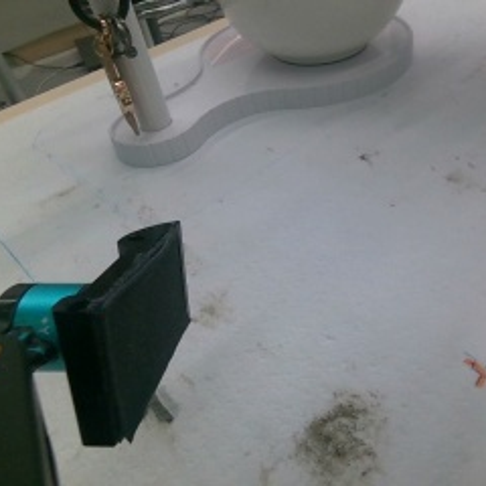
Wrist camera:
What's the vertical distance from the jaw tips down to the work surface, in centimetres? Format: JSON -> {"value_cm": 6.2}
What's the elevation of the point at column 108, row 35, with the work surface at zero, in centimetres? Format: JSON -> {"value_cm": 7.5}
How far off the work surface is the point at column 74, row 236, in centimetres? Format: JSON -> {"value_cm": 0.0}
